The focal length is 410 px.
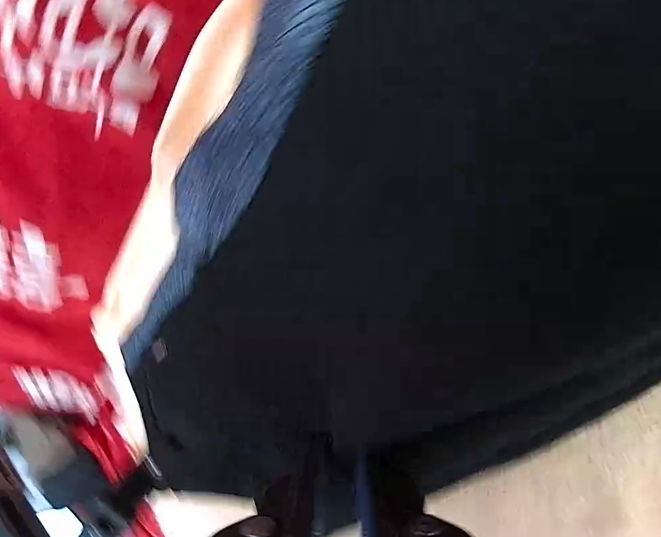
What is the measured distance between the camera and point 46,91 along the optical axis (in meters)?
0.236

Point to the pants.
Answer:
[549, 186]

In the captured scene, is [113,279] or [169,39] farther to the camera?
[113,279]

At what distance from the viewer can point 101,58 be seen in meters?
0.207

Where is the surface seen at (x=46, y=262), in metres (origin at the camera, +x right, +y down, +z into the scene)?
(-0.334, -0.021, 0.406)

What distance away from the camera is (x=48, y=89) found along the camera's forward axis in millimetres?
234

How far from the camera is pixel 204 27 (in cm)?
20.6

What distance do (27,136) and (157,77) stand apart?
0.144 metres

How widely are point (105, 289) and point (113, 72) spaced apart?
0.345 meters

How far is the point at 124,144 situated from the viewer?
1.014 ft

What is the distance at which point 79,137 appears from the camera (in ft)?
0.949

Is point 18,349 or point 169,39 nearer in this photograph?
point 169,39

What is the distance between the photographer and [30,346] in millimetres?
551

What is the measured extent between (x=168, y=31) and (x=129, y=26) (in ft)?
0.079

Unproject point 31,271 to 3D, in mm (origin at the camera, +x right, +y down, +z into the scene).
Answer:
(-362, -13, 410)

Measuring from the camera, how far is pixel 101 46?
197 millimetres

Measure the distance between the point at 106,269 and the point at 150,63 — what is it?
311 mm
